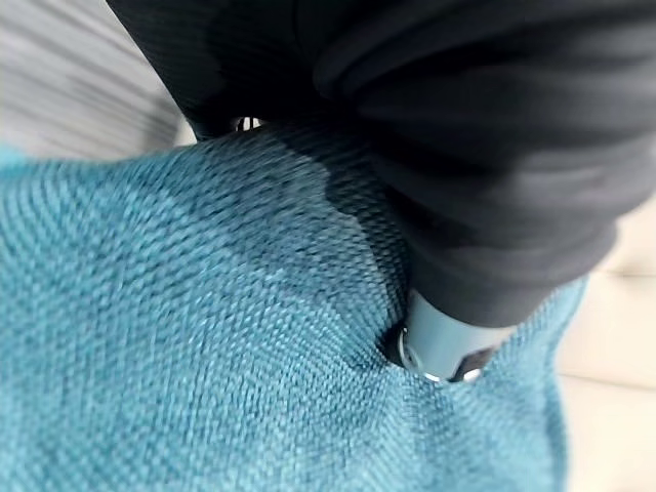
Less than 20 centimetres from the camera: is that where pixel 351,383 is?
yes

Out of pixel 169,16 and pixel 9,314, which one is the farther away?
pixel 169,16

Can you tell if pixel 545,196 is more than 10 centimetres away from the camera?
no

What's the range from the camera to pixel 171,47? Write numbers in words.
twelve centimetres

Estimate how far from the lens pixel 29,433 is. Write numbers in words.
nine centimetres

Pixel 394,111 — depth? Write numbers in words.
seven centimetres

